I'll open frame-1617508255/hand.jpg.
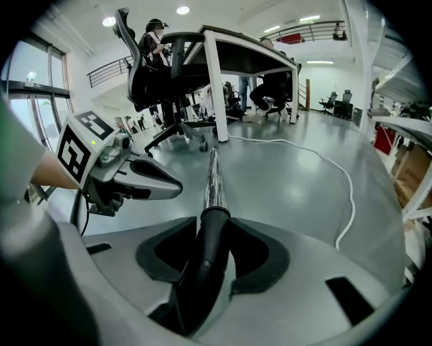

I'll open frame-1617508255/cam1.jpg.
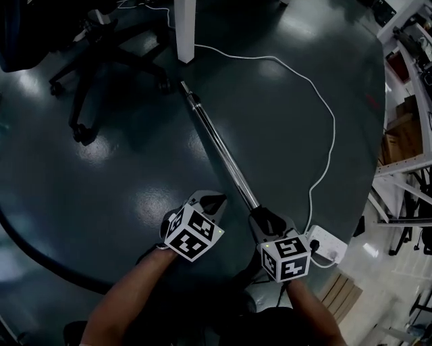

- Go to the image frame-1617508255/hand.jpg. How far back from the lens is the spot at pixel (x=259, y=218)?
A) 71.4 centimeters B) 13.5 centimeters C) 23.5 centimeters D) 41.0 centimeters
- C
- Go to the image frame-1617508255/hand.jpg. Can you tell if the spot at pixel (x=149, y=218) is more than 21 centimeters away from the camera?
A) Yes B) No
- A
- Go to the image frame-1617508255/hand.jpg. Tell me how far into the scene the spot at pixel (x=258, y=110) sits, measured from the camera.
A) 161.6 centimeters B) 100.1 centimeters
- A
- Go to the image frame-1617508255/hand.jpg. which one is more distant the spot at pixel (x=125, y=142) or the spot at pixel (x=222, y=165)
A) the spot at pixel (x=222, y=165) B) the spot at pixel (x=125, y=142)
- A
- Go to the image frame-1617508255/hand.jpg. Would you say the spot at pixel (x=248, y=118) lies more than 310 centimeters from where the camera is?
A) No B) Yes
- A
